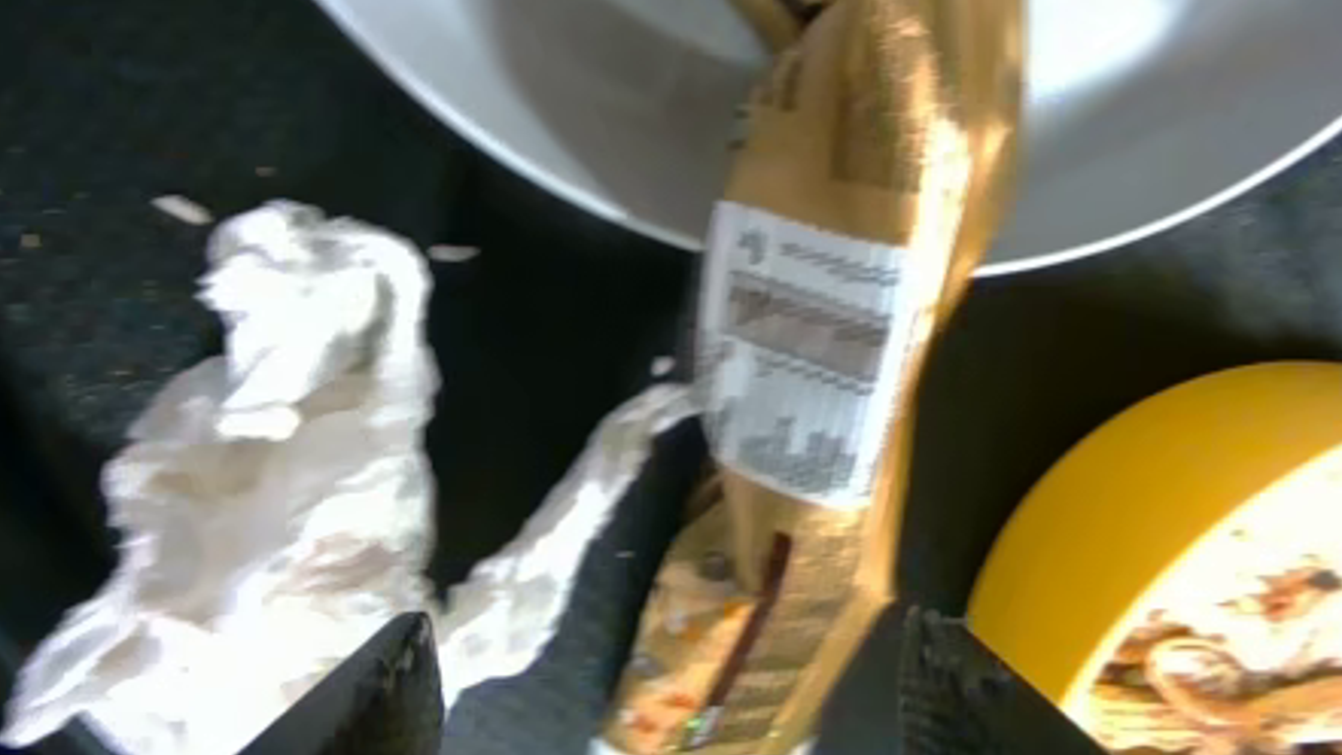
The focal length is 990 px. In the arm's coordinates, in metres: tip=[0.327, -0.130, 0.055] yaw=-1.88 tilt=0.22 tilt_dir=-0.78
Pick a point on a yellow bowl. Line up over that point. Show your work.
Yellow bowl: at (1227, 433)
Spot straight below the gripper: (640, 483)
Error right in the picture ≈ 0.083 m
Error up in the picture ≈ 0.006 m
Picture right, in the arm's axes = (cos(yaw), sin(yaw)) = (cos(-1.88), sin(-1.88)) = (-0.304, -0.953)
Picture up, in the arm's axes = (-sin(yaw), cos(yaw)) = (0.953, -0.304)
Move = error right × picture right + error up × picture up = 0.083 × (-0.304, -0.953) + 0.006 × (0.953, -0.304) = (-0.020, -0.081) m
New position = tip + move = (0.327, -0.130) + (-0.020, -0.081) = (0.307, -0.211) m
Distance to move = √((-0.020)² + (-0.081)²) = 0.083 m
Lined up to begin with (within 0.02 m)? 0.083 ≥ 0.02, so no
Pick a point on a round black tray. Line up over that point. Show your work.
Round black tray: at (22, 41)
Spot straight below the gripper: (640, 483)
Error right in the picture ≈ -0.081 m
Error up in the picture ≈ 0.058 m
Picture right, in the arm's axes = (cos(yaw), sin(yaw)) = (cos(-1.88), sin(-1.88)) = (-0.304, -0.953)
Picture up, in the arm's axes = (-sin(yaw), cos(yaw)) = (0.953, -0.304)
Move = error right × picture right + error up × picture up = -0.081 × (-0.304, -0.953) + 0.058 × (0.953, -0.304) = (0.080, 0.060) m
New position = tip + move = (0.327, -0.130) + (0.080, 0.060) = (0.407, -0.070) m
Distance to move = √(0.080² + 0.060²) = 0.100 m
Lined up to begin with (within 0.02 m)? 0.100 ≥ 0.02, so no
